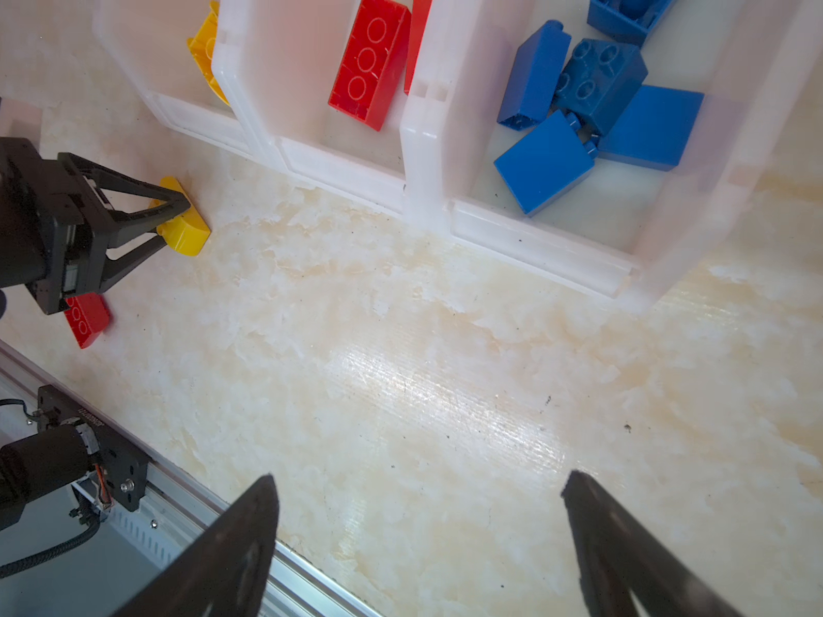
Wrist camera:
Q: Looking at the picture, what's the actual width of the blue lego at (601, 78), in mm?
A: roughly 37 mm
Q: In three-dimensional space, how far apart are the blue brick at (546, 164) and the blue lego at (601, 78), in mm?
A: roughly 44 mm
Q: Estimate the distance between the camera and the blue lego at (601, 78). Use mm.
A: roughly 167 mm
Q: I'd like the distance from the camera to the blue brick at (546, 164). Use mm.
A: roughly 175 mm
